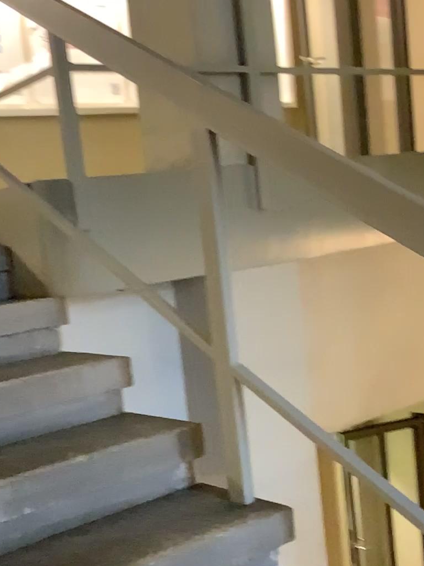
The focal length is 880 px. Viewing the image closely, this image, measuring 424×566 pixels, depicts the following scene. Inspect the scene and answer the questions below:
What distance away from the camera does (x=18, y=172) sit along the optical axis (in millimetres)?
3256

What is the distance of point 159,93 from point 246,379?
0.70 metres

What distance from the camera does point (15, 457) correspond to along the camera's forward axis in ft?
6.66

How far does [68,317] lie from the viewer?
3.01m

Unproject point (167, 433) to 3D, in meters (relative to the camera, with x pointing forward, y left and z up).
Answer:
(2.16, 0.11, -0.37)

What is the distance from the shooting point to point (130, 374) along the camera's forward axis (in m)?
3.31

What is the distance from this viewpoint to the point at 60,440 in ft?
7.08

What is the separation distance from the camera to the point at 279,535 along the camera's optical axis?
200cm

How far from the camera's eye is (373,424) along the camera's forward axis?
4.12 metres

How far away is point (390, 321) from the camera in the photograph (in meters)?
4.30

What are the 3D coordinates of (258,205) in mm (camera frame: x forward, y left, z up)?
(3359, -172, 287)

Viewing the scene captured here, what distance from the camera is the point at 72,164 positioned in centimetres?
257

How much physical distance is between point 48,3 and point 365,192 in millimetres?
1236

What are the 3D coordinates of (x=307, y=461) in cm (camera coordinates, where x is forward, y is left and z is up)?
(321, -35, -66)
